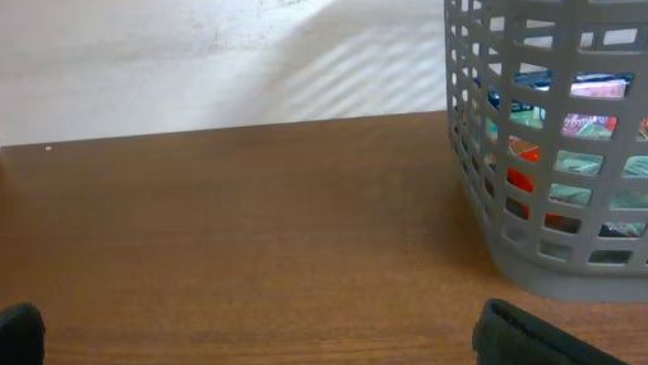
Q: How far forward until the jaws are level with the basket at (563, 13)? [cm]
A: 13.6 centimeters.
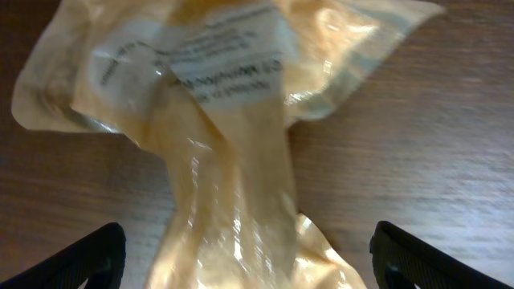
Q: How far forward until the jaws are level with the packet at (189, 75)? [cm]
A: 3.2 centimeters.
